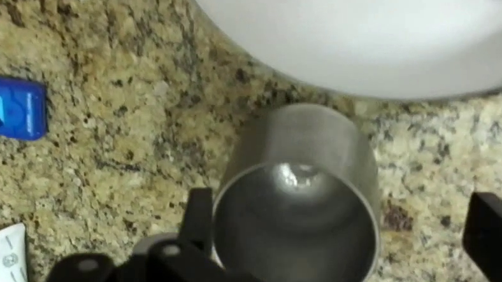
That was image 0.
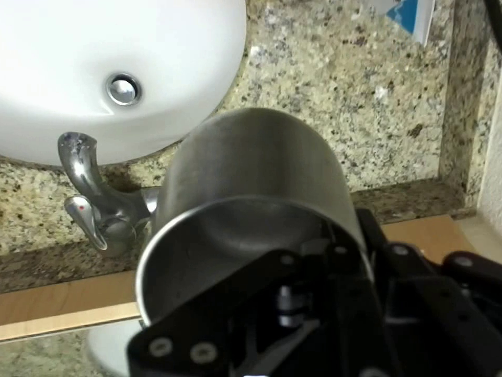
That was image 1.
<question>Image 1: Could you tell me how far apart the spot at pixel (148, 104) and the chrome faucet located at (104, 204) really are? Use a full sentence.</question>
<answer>The 3D distance between the spot at pixel (148, 104) and the chrome faucet located at (104, 204) comes to 13.2 cm.</answer>
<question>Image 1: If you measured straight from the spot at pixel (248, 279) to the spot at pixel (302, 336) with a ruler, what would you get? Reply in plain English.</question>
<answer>Straight-line distance, the spot at pixel (248, 279) to the spot at pixel (302, 336): 2.8 cm.</answer>
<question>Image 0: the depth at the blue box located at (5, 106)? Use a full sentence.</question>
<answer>The depth at the blue box located at (5, 106) is 32.1 cm.</answer>
